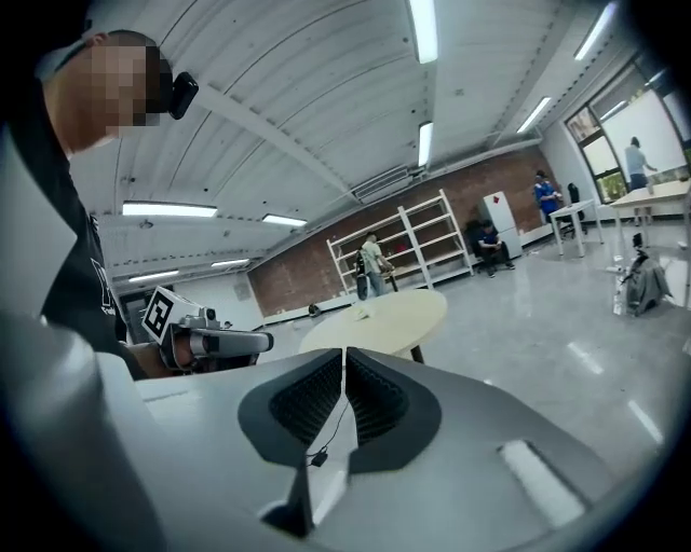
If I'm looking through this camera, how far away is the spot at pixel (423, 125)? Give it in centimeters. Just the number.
162.2
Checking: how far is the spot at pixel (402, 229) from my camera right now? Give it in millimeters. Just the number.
4019
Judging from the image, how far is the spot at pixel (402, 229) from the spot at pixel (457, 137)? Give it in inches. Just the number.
99.0
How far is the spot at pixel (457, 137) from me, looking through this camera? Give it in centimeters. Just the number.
251.2
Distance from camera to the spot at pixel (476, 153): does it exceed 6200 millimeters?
no
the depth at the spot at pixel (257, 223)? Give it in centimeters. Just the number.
353.0
